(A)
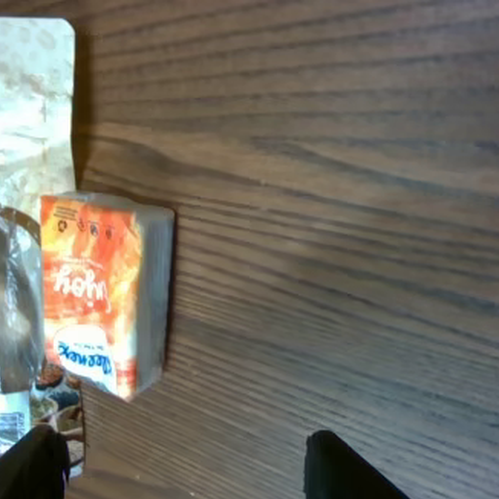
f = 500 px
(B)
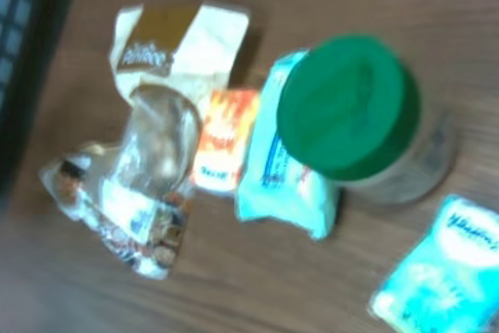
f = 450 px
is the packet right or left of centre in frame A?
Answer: left
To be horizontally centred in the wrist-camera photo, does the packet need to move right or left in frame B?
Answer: left
